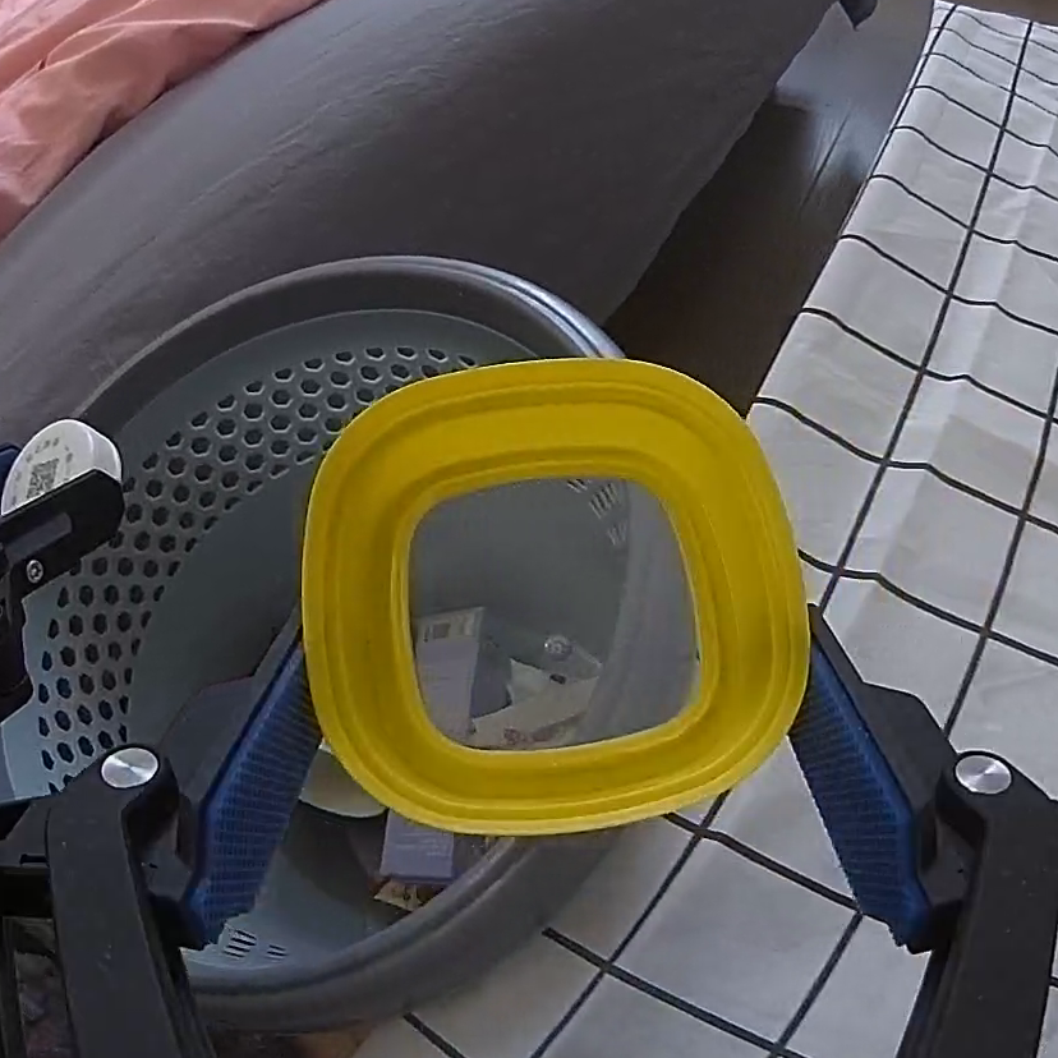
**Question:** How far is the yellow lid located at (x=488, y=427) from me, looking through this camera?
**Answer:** 0.123 meters.

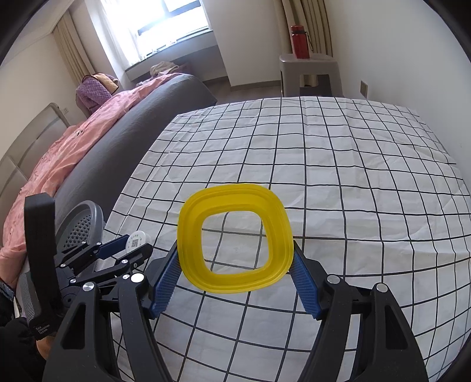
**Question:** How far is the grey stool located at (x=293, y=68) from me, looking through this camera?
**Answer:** 0.643 meters.

